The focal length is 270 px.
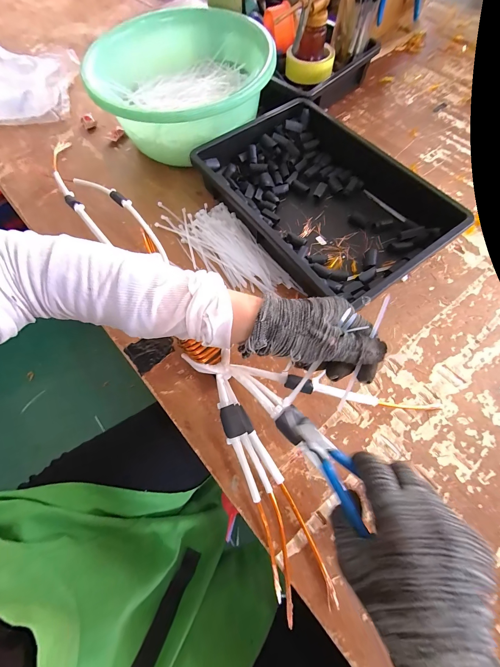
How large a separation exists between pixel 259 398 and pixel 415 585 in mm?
170

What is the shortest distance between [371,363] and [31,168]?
680 millimetres

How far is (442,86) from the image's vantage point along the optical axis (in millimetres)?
583

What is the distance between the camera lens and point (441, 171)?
0.486 m

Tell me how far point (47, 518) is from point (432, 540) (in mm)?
419

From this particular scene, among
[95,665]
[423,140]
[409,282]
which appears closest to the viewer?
[95,665]

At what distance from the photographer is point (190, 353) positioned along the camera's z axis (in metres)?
0.275

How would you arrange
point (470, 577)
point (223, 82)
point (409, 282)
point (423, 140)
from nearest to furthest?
1. point (470, 577)
2. point (409, 282)
3. point (223, 82)
4. point (423, 140)

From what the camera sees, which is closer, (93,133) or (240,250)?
(240,250)

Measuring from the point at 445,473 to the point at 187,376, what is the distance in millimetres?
325

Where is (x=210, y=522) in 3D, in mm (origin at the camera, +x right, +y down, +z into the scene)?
(-75, 358, 511)

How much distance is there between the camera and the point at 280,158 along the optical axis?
48.9cm

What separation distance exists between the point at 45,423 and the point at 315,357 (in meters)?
1.226

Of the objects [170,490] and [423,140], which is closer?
[170,490]

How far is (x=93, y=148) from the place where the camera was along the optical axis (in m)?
0.529

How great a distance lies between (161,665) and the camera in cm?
33.4

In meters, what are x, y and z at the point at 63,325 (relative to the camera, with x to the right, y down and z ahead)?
(-0.783, -0.035, 1.131)

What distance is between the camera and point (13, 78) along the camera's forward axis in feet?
1.761

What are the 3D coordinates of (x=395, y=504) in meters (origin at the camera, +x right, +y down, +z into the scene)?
(0.100, 0.117, 0.184)

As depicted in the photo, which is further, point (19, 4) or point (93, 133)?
point (19, 4)

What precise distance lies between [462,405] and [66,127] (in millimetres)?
858

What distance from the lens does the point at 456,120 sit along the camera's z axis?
53.9 cm

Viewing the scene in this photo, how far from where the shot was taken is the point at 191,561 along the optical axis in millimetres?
425
